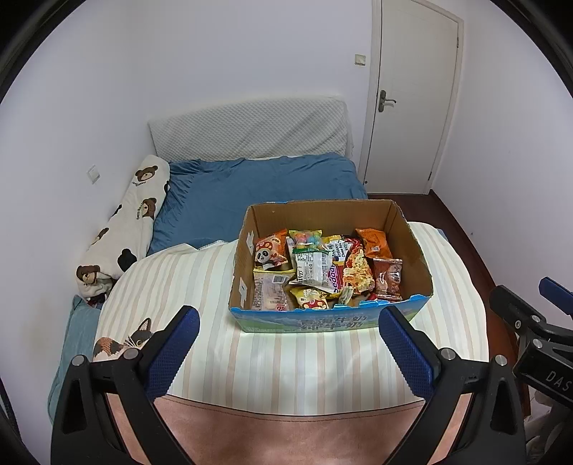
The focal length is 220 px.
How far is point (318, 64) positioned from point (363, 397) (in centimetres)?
170.3

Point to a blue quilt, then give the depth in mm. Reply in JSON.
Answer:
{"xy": [258, 186], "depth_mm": 1282}

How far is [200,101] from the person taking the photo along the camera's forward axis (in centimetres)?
125.1

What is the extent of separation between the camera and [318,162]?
143.5cm

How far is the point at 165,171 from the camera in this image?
1.27 metres

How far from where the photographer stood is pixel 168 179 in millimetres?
1272

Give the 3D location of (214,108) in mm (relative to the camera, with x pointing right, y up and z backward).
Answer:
(-513, 926, -1272)

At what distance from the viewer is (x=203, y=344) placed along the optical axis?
0.36 metres

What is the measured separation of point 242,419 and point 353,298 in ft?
1.00

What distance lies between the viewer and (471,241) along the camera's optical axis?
1.46 m

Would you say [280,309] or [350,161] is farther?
[350,161]

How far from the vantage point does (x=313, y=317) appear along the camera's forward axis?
31.9cm

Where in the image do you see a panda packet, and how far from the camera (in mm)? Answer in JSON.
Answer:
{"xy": [270, 249], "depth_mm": 444}

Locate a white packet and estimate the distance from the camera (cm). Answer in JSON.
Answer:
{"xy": [312, 267], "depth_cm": 40.2}

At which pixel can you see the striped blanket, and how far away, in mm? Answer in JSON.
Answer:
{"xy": [304, 361], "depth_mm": 341}

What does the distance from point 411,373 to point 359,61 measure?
174.4cm

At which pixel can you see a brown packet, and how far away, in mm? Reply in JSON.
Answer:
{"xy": [389, 279], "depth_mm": 398}

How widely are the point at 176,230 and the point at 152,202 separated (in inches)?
9.81

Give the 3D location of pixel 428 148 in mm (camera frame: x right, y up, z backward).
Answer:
(1308, 868, -1614)

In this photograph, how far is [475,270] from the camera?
131.0 cm

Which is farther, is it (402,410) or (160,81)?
(160,81)

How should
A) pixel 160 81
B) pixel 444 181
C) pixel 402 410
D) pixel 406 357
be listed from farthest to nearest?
pixel 444 181, pixel 160 81, pixel 402 410, pixel 406 357

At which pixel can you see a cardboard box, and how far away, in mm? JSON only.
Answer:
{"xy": [330, 211], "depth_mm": 477}
